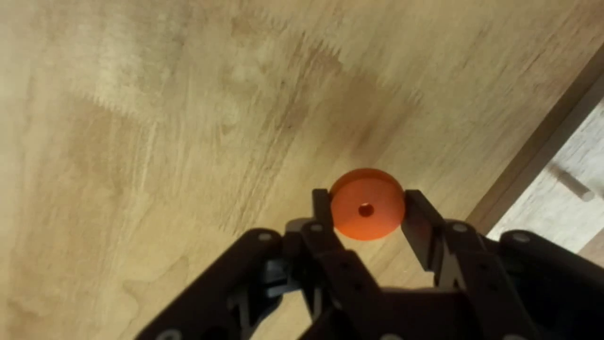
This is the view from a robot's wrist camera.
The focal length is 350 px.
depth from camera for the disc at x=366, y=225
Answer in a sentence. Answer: The disc at x=366, y=225 appears at a camera distance of 16.4cm.
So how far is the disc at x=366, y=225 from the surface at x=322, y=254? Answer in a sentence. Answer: The distance separating the disc at x=366, y=225 and the surface at x=322, y=254 is roughly 6.6cm.
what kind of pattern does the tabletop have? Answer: streaky wood grain
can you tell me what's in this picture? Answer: a black robot gripper is holding a round orange piece with a small hole in the middle, above a light wooden surface.
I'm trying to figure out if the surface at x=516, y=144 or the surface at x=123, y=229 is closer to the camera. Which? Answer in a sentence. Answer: Out of the surface at x=516, y=144 and the surface at x=123, y=229, closest to the camera is the surface at x=516, y=144.
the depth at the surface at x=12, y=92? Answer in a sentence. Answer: The picture puts the surface at x=12, y=92 at a depth of 19.4cm.
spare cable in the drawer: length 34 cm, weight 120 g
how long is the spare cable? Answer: the spare cable is 34 cm long.
